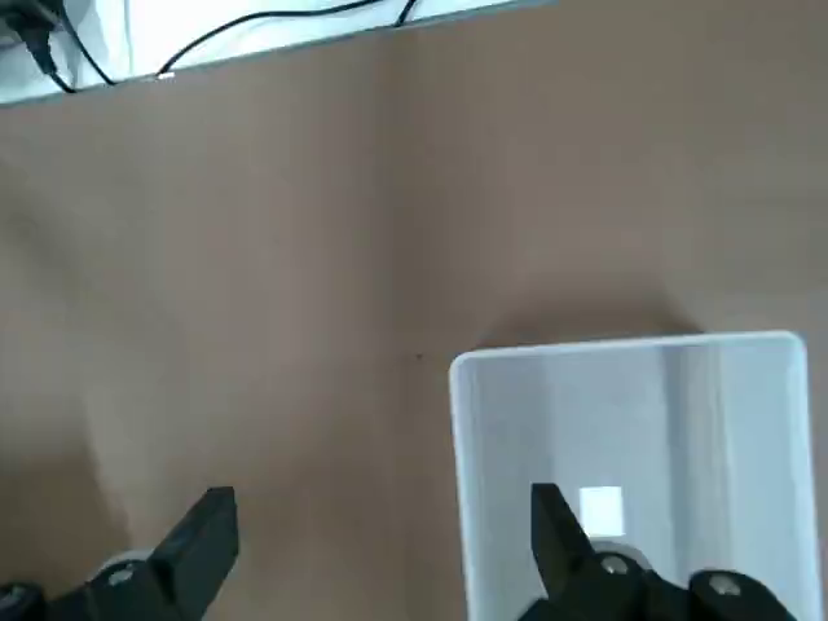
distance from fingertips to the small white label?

35.9 cm

